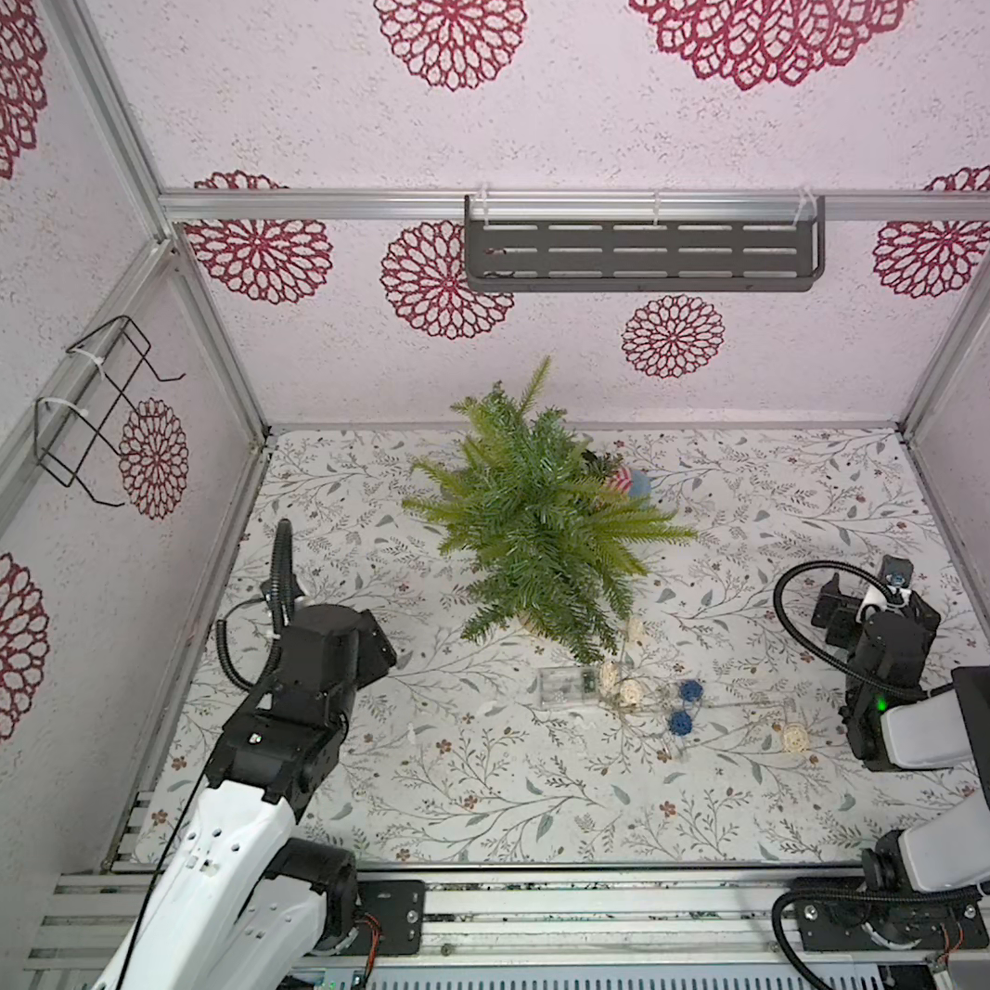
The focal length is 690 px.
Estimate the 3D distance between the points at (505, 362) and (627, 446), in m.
0.258
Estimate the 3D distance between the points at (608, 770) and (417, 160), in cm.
82.7
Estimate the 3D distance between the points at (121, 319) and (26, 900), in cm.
65.9
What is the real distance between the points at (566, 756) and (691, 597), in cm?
29.8
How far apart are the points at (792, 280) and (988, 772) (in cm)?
67.4
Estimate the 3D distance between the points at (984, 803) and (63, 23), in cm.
117.6
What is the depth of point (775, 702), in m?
0.917
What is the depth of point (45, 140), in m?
0.757
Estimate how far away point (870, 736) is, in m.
0.724
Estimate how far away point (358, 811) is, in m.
0.834
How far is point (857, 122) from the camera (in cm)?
88.0
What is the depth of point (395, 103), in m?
0.860
